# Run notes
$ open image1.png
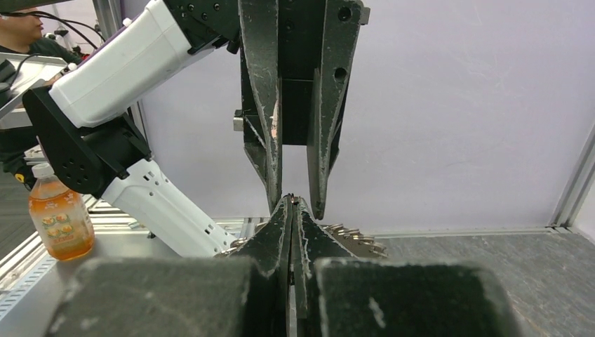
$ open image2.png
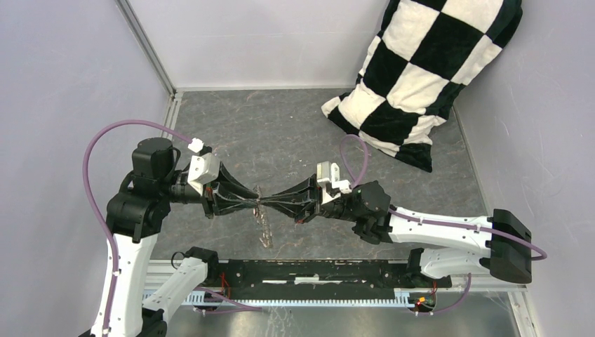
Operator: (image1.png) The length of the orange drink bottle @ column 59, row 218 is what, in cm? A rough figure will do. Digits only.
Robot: 18
